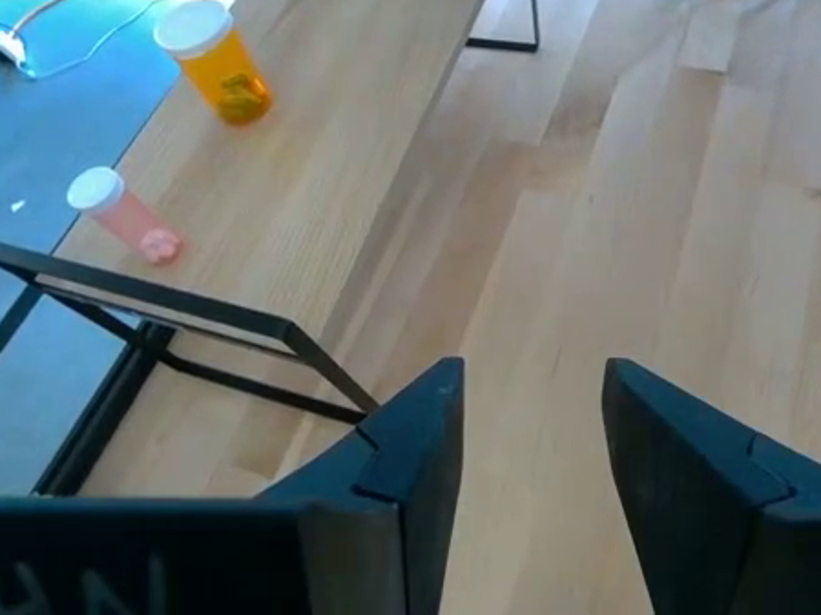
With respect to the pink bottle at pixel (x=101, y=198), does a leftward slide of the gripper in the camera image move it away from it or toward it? Toward it.
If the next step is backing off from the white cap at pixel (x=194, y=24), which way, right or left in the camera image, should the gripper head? Right.
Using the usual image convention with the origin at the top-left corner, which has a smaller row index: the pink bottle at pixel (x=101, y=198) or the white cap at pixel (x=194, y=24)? The white cap.
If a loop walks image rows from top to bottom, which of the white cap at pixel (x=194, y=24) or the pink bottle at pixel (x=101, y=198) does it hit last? The pink bottle.
